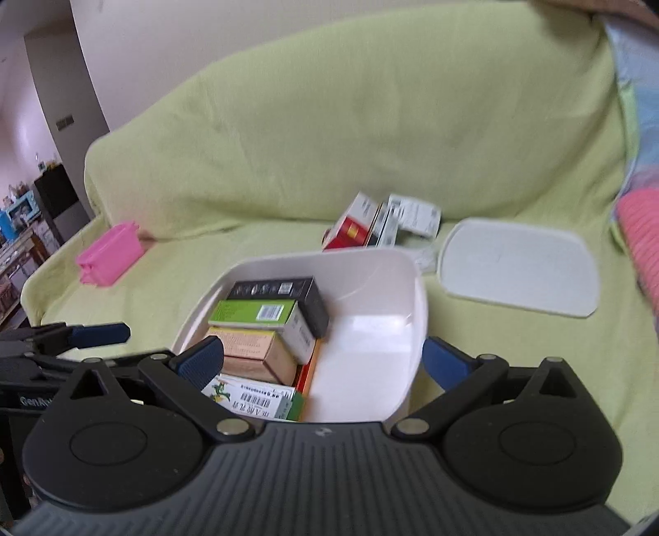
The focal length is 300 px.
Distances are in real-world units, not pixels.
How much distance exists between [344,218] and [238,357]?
0.280 meters

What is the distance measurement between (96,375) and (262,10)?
1.009m

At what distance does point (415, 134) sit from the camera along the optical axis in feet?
1.666

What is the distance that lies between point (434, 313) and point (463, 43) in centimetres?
45.2

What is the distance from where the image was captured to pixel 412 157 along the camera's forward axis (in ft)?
1.764

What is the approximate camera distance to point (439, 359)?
4.24 inches

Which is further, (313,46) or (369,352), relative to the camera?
(313,46)

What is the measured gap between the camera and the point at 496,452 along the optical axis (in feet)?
0.140

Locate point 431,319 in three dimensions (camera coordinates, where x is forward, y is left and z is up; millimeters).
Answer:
(405, -153, -80)

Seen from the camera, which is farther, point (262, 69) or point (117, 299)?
point (117, 299)

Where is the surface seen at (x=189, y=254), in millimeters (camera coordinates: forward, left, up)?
(835, 384, 23)

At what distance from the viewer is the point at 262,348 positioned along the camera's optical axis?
1.074ft

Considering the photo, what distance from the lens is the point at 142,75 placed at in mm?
990

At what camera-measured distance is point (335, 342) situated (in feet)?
1.355

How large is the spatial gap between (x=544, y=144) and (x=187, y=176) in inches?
34.89

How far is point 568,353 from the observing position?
0.285 meters

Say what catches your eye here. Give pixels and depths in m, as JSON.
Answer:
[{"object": "pink plastic case", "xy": [109, 254], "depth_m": 0.823}, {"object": "flat translucent plastic lid", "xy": [519, 268], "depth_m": 0.425}]

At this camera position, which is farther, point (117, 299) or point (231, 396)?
point (117, 299)
